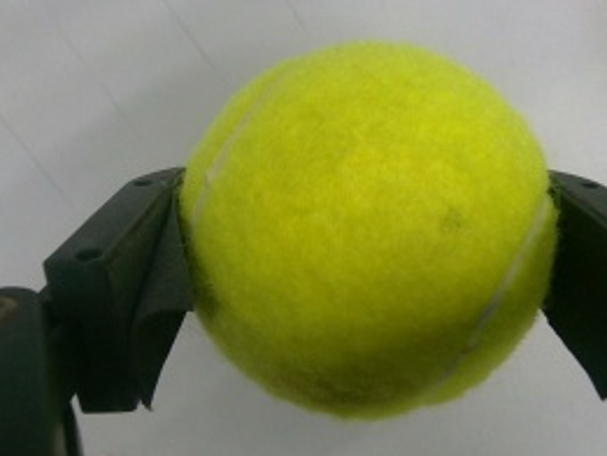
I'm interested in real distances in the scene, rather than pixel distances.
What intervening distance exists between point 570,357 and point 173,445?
0.14 m

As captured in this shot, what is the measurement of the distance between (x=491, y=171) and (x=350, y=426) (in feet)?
0.42

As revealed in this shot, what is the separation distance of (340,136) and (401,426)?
136 mm

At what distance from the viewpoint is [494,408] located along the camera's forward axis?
171 millimetres

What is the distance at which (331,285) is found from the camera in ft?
0.20

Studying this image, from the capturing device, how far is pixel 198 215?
0.07 metres

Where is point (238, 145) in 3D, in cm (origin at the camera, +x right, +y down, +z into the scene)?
(-0.9, -1.1, 6.8)

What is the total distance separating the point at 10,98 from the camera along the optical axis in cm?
15.4

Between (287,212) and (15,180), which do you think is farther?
(15,180)

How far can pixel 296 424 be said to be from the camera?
16.7 centimetres

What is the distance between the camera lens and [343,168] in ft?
0.20

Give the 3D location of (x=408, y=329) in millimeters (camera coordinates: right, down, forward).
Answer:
(13, 13, 62)

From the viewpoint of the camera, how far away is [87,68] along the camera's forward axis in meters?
0.15

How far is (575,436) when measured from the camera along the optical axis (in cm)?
17.3

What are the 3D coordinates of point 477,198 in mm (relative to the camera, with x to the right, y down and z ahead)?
(22, -4, 61)

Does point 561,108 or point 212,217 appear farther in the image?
point 561,108

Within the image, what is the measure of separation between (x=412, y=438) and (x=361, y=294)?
0.13 meters

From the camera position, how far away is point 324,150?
6.3 cm

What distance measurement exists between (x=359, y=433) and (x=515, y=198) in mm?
128

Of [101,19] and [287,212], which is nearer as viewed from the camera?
[287,212]
